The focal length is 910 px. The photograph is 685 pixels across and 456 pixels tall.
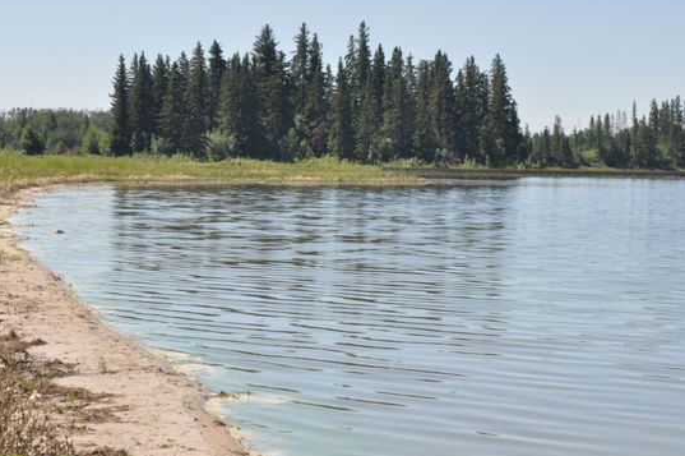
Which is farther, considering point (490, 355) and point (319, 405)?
point (490, 355)

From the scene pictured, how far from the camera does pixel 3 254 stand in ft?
83.3

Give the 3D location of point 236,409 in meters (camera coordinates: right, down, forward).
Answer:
(-1.34, 2.30, 11.54)

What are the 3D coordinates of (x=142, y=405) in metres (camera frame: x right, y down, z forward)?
(-2.41, 2.13, 10.92)

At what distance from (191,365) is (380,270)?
46.6 ft

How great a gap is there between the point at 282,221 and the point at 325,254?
1565 centimetres

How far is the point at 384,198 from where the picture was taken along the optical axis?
7526cm

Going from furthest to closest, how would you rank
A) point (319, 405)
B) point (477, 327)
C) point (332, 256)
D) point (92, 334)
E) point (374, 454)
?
point (332, 256), point (477, 327), point (92, 334), point (319, 405), point (374, 454)

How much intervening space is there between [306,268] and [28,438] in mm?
19658

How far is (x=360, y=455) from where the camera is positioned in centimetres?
987

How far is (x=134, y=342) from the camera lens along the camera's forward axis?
15.3 m

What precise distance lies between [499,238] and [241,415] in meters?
30.3

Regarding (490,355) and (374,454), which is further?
(490,355)

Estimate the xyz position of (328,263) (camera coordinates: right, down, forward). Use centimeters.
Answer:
(-45, 114, 2922)

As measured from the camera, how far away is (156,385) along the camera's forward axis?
1201 cm

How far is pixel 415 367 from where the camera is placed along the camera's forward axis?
46.9 ft

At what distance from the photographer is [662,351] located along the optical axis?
637 inches

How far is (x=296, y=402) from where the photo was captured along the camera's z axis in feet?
39.2

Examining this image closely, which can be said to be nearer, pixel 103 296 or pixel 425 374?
pixel 425 374

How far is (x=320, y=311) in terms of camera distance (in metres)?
19.8

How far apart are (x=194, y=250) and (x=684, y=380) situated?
20837 millimetres

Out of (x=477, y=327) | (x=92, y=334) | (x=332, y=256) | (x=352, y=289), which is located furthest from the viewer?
(x=332, y=256)

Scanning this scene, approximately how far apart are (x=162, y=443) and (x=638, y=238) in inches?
1442
